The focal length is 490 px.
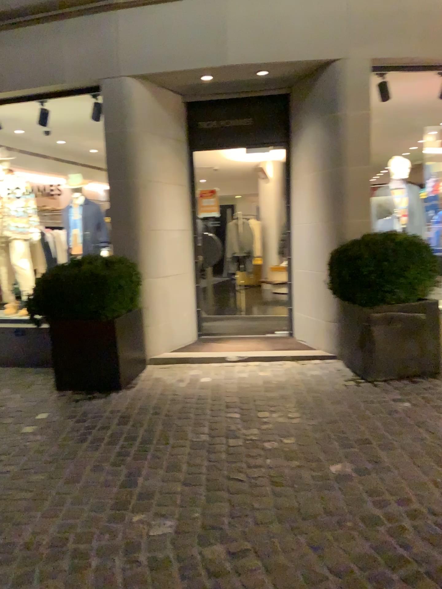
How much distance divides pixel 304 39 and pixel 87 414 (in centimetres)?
353

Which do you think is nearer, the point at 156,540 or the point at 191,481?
the point at 156,540

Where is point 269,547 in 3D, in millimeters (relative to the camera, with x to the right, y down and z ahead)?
(196, 1031, 1939)

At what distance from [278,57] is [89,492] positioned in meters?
3.68

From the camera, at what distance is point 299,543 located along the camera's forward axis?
1.96 metres

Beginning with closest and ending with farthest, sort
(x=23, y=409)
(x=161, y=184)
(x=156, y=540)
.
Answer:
(x=156, y=540)
(x=23, y=409)
(x=161, y=184)

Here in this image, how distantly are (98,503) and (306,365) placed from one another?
8.00ft

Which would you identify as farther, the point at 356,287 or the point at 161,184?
the point at 161,184

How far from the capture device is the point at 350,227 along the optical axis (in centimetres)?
437

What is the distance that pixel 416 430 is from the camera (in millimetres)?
2877

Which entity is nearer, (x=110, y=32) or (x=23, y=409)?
(x=23, y=409)

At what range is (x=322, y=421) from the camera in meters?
3.12

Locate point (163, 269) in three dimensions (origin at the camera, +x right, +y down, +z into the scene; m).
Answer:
(-0.57, -0.19, 4.95)

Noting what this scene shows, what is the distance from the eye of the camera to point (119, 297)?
397 centimetres

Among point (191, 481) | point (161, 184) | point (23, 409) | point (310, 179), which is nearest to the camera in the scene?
point (191, 481)

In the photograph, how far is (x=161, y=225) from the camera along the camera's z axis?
4.93 metres

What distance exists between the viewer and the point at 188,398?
370cm

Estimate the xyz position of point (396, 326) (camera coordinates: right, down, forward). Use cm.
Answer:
(137, 30, 381)

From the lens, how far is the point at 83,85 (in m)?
4.54

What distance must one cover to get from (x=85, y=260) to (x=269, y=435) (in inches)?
85.9

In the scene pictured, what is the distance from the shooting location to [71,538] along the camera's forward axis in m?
2.08

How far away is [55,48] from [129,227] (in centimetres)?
179

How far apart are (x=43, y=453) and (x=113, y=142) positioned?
2.81m
